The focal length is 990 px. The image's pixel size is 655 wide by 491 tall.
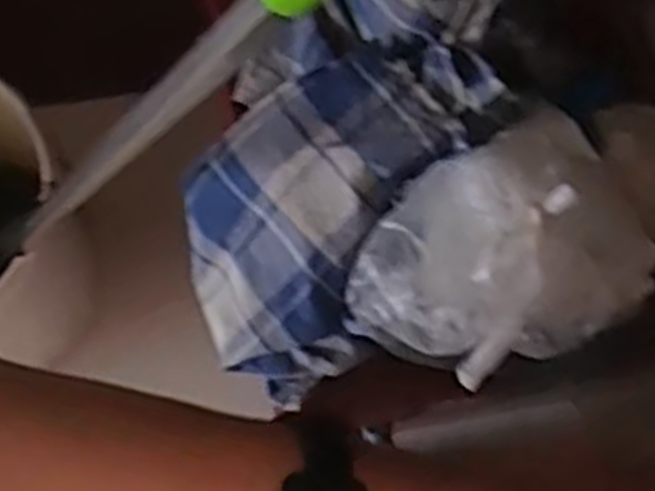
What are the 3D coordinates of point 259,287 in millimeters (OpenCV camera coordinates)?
(-49, 30, 710)

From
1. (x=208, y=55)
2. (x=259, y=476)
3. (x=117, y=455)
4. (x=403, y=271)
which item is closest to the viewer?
(x=117, y=455)

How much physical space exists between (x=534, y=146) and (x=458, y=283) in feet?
0.362

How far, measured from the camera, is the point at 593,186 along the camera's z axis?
678mm

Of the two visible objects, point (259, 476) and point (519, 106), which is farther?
point (519, 106)

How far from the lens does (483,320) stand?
63.3 centimetres

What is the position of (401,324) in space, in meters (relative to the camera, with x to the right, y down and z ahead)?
(0.047, 0.050, 0.629)

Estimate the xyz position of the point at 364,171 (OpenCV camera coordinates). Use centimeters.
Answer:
(2.6, -5.1, 68.4)

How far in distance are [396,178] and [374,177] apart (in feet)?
0.050

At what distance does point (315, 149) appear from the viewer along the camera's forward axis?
69.1cm

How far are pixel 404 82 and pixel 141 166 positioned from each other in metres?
0.599

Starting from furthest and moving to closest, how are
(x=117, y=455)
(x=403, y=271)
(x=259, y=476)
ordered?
(x=403, y=271) → (x=259, y=476) → (x=117, y=455)

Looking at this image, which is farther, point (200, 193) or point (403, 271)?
point (200, 193)

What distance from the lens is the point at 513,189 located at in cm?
64.0

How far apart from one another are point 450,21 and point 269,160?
0.159m

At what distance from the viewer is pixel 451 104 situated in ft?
2.272

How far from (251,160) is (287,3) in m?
0.372

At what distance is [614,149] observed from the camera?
0.743m

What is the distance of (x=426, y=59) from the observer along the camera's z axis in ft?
2.240

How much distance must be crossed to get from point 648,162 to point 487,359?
0.725ft

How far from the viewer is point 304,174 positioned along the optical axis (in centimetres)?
69.0

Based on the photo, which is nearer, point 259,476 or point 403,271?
point 259,476

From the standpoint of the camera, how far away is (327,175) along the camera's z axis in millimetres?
686
